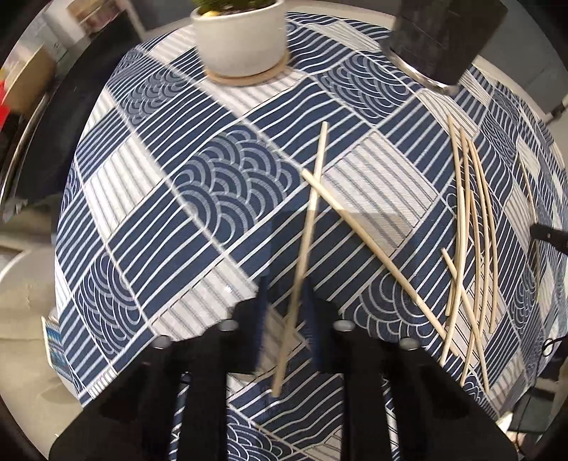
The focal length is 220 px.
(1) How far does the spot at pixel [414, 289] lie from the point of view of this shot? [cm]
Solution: Somewhere near 12.6 cm.
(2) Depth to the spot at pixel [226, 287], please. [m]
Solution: I'd say 0.127 m.
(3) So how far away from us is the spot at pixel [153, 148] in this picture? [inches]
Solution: The spot at pixel [153, 148] sits about 5.8 in away.
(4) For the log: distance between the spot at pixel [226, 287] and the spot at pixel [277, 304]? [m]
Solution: Around 0.033 m, point to point.
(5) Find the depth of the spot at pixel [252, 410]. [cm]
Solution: The spot at pixel [252, 410] sits about 11.0 cm away.
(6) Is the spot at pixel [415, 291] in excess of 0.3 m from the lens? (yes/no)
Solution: No.
